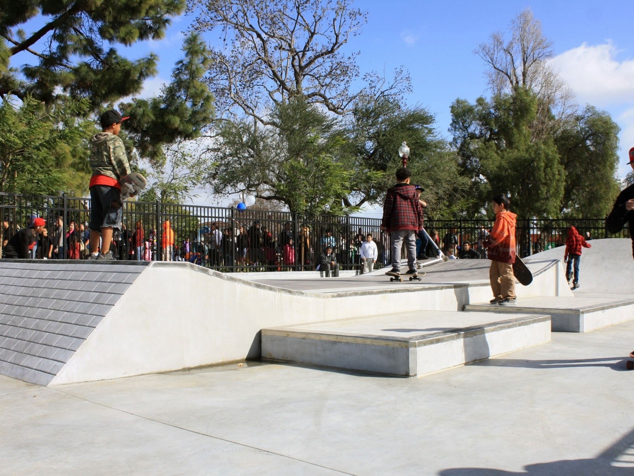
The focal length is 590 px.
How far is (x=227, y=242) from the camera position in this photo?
16040 millimetres

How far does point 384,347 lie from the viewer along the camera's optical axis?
475 cm

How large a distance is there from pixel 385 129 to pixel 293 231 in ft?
62.3

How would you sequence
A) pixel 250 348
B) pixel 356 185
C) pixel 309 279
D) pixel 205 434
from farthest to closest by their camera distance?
pixel 356 185
pixel 309 279
pixel 250 348
pixel 205 434

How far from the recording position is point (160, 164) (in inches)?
1068

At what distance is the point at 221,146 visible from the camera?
104ft

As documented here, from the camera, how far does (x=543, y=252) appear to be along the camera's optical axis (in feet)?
57.9

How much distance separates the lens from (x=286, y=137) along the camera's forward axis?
30.7m

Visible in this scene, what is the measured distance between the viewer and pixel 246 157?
31765mm

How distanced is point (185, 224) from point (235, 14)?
21239mm

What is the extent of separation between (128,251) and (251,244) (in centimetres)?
397

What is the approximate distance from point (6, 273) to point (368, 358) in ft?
14.3

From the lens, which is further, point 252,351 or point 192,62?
point 192,62

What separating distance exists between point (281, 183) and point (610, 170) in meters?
22.8

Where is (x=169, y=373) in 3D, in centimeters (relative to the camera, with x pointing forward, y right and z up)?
(490, -122, -111)

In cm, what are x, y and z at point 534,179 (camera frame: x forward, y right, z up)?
(3759, 1404, 376)

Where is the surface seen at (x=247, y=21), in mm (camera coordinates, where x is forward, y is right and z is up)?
(33114, -3900, 12112)

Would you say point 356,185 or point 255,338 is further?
point 356,185

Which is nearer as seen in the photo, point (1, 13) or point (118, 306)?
point (118, 306)

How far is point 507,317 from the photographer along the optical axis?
644 cm

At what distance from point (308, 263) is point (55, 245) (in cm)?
818

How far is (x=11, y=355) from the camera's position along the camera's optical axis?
16.0 ft

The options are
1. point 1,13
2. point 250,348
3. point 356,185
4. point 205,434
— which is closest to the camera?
point 205,434
